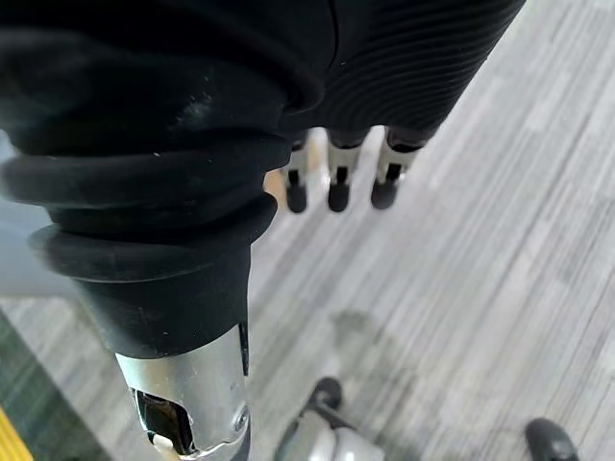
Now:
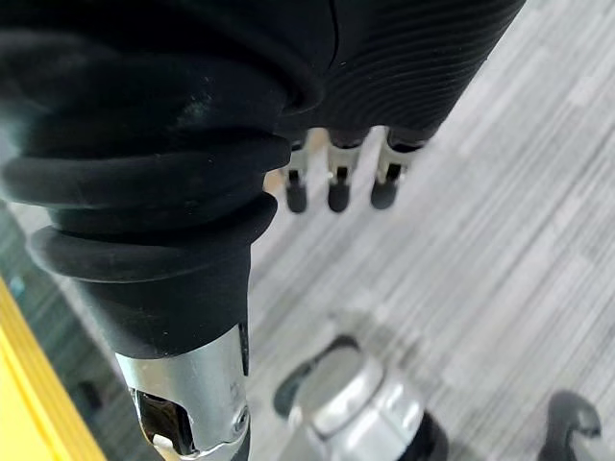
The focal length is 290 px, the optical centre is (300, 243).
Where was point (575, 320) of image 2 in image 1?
[559, 344]
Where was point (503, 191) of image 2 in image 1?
[475, 222]
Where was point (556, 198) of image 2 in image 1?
[526, 224]
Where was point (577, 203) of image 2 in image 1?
[546, 227]
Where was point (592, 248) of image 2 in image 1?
[566, 271]
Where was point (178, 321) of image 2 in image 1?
on the gripper
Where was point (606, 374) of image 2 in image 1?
[595, 395]
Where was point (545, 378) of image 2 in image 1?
[538, 407]
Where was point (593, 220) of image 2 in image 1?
[563, 243]
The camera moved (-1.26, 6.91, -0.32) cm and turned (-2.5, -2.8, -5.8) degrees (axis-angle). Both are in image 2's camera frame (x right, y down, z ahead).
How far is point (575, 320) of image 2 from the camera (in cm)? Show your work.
Match in image 1: (559, 344)
Lens distortion: small
Corrected for the turn = (559, 344) rotated by (2.5, 2.8, 5.8) degrees = (570, 361)
Disparity in y = 361 − 320 = 41 px
Pixels from centre = 361 − 243 = 118 px
Depth = (focal length × move down − pixels from centre × move ahead) / disparity = (290 × 6.91 − 118 × (-0.32)) / 41 = (2003.9 − (-37.76)) / 41 = 2041.66 / 41 = 49.8 cm
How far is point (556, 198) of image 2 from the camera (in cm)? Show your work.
Match in image 1: (526, 224)
Lens distortion: small
Corrected for the turn = (526, 224) rotated by (2.5, 2.8, 5.8) degrees = (552, 235)
Disparity in y = 235 − 198 = 37 px
Pixels from centre = 235 − 243 = -8 px
Depth = (focal length × move down − pixels from centre × move ahead) / disparity = (290 × 6.91 − (-8) × (-0.32)) / 37 = (2003.9 − 2.56) / 37 = 2001.34 / 37 = 54.1 cm
